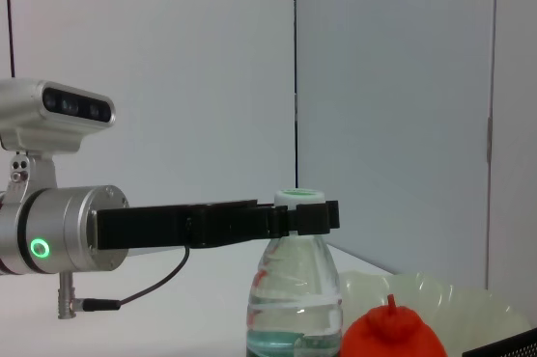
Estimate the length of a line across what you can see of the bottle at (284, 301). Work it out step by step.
Real span ≈ 5.7 cm
Endpoints: (249, 301), (340, 302)
Span in pixels = √((340 − 249)² + (302 − 301)²) = 91 px
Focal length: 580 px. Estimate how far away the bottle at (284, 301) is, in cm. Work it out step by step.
Depth = focal length × real span ÷ span in pixels = 580 × 5.7 ÷ 91 = 36.3 cm
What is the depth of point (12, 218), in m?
0.36
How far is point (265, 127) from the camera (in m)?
0.93
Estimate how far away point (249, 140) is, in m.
0.92
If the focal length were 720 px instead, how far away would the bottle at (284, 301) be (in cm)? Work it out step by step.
Depth = focal length × real span ÷ span in pixels = 720 × 5.7 ÷ 91 = 45.1 cm
